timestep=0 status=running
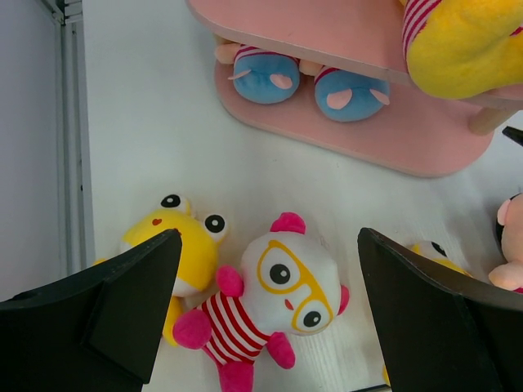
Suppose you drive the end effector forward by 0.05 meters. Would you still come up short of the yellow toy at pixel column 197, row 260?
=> Yes.
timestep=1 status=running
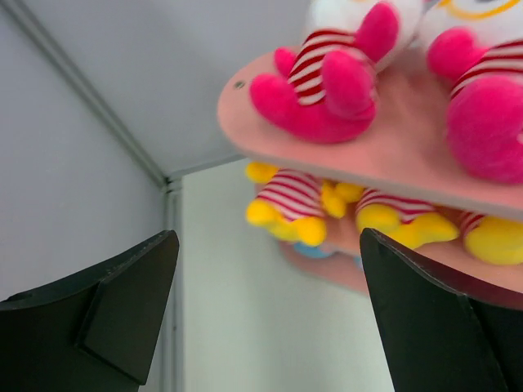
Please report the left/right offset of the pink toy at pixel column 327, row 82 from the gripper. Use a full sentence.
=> For the fingers to line up with the pink toy at pixel column 327, row 82, the hand should shift 0.041 meters to the right.
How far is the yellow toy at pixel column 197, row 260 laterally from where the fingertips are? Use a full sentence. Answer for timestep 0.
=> The arm's lateral step to align the jaws with the yellow toy at pixel column 197, row 260 is 0.077 meters to the left.
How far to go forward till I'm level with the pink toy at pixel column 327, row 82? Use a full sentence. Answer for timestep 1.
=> The approach-axis offset between the TCP and the pink toy at pixel column 327, row 82 is 0.122 meters.
